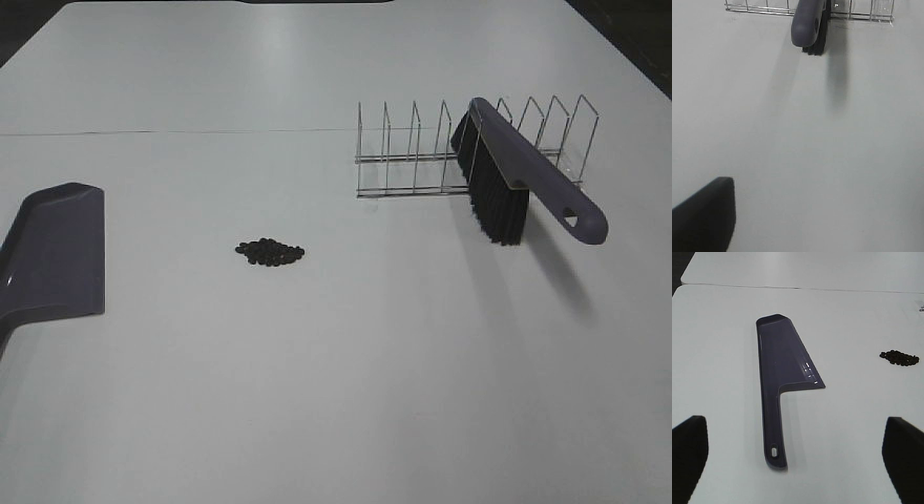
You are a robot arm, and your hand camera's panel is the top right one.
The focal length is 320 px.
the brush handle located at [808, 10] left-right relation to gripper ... left
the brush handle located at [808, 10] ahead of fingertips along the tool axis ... 0.267m
